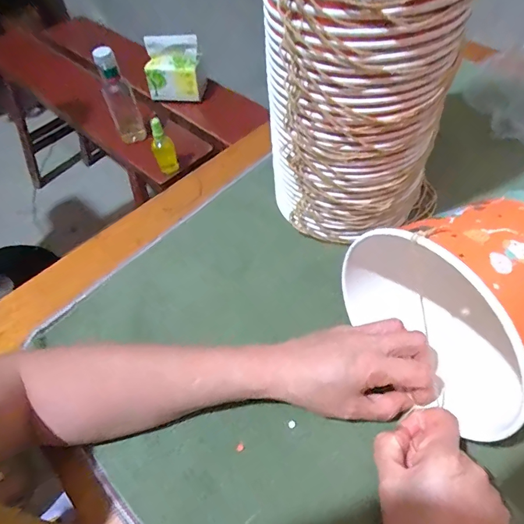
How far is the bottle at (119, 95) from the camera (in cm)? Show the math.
Edges: (99, 46), (137, 142)
Real size: about 23.2 cm
Size in the image = sqrt((137 - 99)^2 + (142 - 46)^2) = 103 px
Focal length: about 400 px
Distance from the camera = focal length * real size / size in the image = 400 * 23.2 / 103 = 90.1 cm
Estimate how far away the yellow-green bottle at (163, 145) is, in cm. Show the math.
Edges: (152, 118), (173, 175)
Real size: about 12.6 cm
Size in the image = sqrt((173 - 152)^2 + (175 - 118)^2) = 61 px
Distance from the camera = focal length * real size / size in the image = 400 * 12.6 / 61 = 82.6 cm
